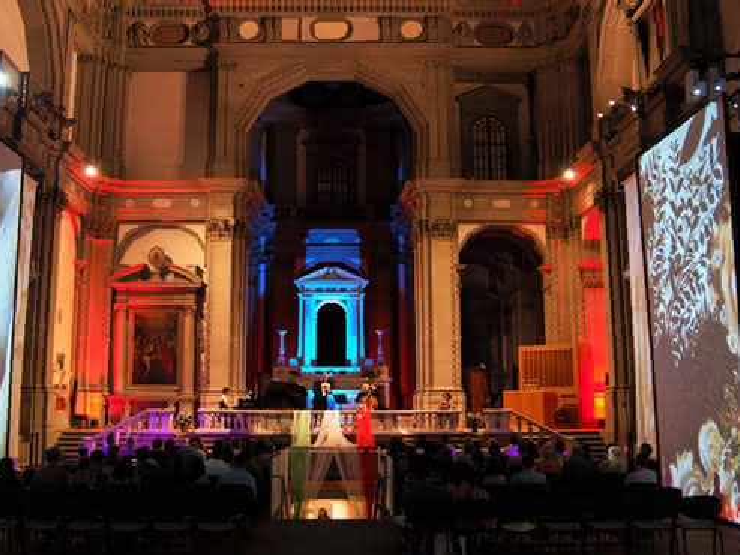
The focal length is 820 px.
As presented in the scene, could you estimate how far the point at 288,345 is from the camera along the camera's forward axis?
3210 cm

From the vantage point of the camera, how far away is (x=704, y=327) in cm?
1228

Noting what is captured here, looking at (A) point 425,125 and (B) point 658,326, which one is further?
(A) point 425,125

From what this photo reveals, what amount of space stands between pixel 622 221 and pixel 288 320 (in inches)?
609

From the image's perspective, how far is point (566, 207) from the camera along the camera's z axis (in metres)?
25.3

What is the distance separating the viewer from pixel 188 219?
2516 cm

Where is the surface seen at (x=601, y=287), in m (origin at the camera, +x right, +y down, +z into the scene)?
(6.82, 0.29, 24.64)

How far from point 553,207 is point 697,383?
13757 mm

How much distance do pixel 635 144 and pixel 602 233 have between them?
291cm

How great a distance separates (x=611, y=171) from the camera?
21040mm

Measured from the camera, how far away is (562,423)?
75.4ft

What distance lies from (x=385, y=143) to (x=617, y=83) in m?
13.7

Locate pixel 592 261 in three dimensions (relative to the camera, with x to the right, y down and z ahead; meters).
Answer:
(6.56, -0.47, 24.63)

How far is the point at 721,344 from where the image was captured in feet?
38.7

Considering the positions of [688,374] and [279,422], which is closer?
[688,374]

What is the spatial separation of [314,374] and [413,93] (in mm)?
10590

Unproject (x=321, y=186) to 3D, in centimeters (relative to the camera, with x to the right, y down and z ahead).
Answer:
(-201, -380, 3426)

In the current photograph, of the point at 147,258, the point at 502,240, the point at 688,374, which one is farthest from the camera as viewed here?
the point at 502,240

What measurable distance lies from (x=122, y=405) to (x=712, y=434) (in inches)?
658

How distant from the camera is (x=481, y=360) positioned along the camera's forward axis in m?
35.1

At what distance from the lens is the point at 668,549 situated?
31.6 ft

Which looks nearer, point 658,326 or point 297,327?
point 658,326

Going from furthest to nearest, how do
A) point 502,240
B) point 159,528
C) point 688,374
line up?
point 502,240, point 688,374, point 159,528
